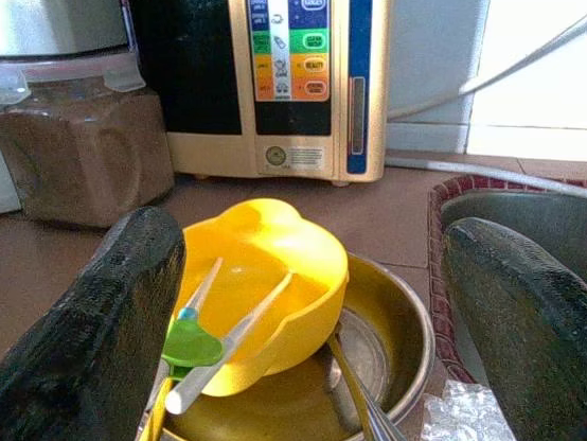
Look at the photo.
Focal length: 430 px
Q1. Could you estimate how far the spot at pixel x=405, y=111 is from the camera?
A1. About 51.6 cm.

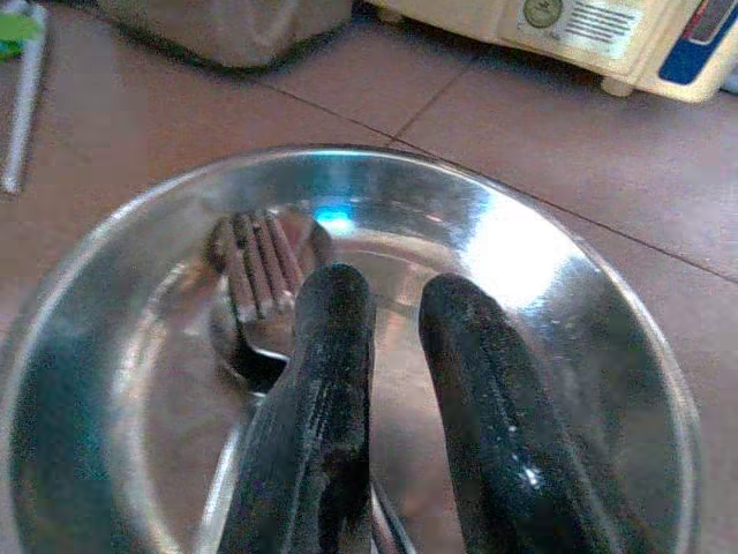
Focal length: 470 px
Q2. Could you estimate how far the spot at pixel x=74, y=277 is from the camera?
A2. About 12.2 cm.

